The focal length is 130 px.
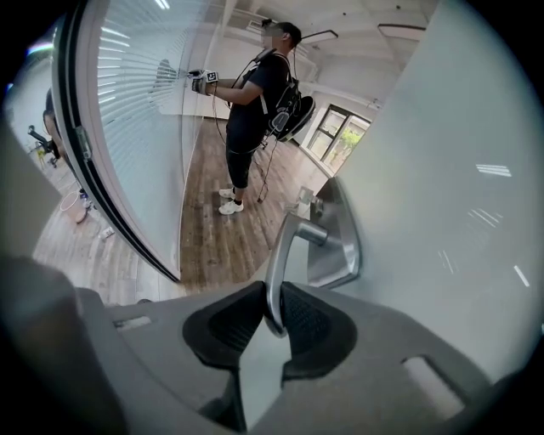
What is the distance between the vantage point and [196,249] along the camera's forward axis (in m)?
1.010

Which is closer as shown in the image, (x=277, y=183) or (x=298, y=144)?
(x=277, y=183)

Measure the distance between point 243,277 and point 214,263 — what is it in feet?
0.884

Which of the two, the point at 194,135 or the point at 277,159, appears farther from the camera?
the point at 277,159

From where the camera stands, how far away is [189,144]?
4.723 ft

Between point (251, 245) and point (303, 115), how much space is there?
1.193 meters

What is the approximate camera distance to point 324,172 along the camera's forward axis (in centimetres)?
333.0

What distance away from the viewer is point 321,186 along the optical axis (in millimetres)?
2697

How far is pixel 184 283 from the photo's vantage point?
2.657 feet

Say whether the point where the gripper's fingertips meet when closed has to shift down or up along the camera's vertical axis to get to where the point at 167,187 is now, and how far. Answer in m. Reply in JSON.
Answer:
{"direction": "up", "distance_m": 0.266}

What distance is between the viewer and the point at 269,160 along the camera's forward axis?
2.593m

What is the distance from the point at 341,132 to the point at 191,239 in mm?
4199

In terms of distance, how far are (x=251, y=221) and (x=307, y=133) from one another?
3.922 m

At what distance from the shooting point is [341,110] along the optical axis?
2.809 meters

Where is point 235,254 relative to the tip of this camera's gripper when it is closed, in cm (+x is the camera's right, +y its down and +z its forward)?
(-34.3, 27.7, 101.2)

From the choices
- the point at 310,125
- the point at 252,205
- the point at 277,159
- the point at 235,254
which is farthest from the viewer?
the point at 310,125

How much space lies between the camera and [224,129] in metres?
2.990

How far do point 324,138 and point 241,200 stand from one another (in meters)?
3.767

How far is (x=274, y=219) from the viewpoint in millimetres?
1571

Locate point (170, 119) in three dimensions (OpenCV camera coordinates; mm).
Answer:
(-690, -661, 598)

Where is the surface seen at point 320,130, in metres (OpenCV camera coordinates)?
(1.515, -2.876, 3.630)

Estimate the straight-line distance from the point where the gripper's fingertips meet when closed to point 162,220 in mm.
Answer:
873

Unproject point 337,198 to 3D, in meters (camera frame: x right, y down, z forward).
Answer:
(0.079, -0.024, 0.150)

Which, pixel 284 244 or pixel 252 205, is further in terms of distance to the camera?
pixel 252 205

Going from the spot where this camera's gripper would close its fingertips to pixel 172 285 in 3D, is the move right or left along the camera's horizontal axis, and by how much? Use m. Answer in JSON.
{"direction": "left", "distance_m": 0.752}

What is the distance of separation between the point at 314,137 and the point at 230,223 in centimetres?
421.3

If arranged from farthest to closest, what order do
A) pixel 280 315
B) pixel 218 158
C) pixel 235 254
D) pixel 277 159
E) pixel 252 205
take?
1. pixel 277 159
2. pixel 218 158
3. pixel 252 205
4. pixel 235 254
5. pixel 280 315
